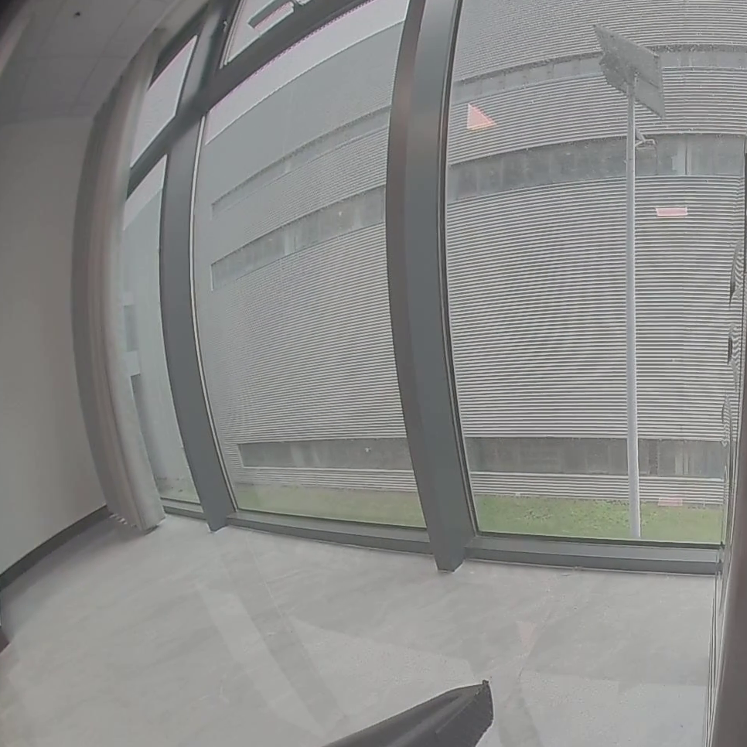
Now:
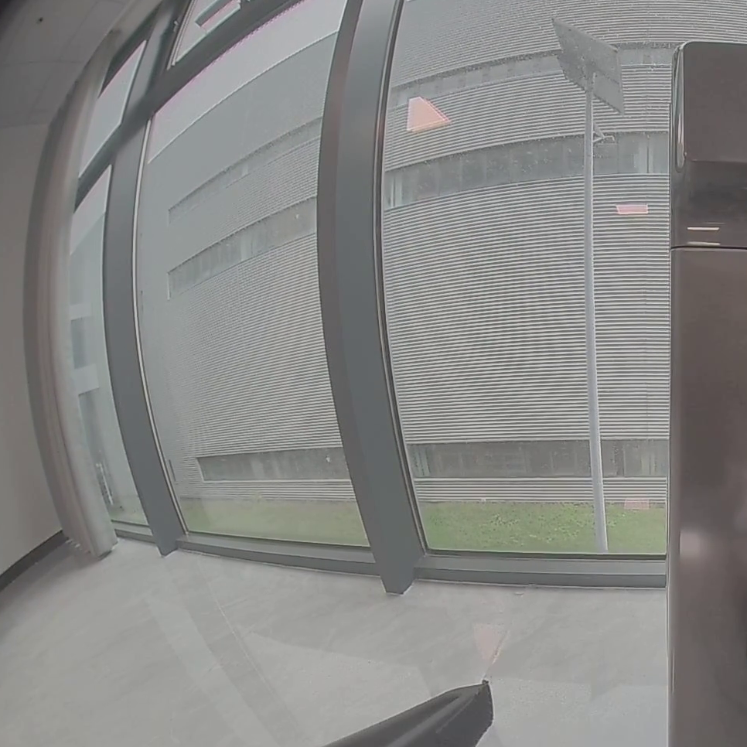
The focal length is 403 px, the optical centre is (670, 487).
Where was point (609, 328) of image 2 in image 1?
[648, 327]
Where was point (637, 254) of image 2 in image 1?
[676, 253]
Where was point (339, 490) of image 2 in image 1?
[379, 479]
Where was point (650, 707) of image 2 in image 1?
[687, 678]
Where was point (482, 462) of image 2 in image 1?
[526, 449]
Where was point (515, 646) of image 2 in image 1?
[558, 623]
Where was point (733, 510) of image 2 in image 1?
out of view
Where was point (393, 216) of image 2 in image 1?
[440, 217]
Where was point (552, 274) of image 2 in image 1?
[595, 273]
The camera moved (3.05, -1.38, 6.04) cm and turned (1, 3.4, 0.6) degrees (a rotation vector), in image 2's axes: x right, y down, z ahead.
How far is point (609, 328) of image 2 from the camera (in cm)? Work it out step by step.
Match in image 1: (648, 327)
Lens distortion: too large to triangulate
Depth ≈ 88.8 cm
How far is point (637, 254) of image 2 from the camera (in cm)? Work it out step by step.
Match in image 1: (676, 253)
Lens distortion: too large to triangulate
Depth ≈ 82.3 cm
